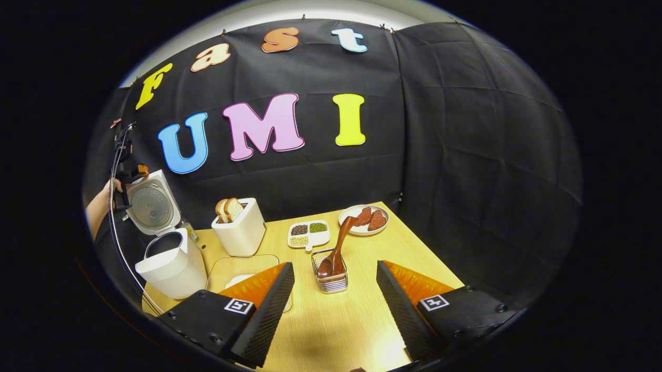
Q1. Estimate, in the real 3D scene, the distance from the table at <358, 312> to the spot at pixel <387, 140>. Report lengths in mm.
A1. 877 mm.

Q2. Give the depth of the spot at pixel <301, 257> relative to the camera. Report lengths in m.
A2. 0.495 m.

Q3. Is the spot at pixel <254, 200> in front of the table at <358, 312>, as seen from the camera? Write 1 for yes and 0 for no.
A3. 0

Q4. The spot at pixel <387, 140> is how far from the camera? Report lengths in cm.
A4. 85.7 cm.

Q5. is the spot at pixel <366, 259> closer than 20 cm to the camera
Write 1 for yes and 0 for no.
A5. 0

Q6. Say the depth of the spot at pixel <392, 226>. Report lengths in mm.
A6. 594 mm.

